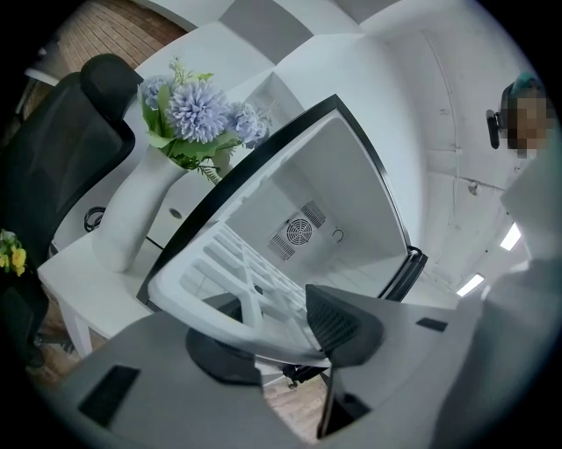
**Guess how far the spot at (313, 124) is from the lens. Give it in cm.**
14.9 cm

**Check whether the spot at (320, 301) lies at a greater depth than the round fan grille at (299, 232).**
no

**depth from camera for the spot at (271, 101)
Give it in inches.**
19.2 in

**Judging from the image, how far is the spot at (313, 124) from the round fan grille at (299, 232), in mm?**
287 mm

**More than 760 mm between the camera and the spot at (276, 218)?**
no

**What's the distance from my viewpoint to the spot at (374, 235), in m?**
0.322 m

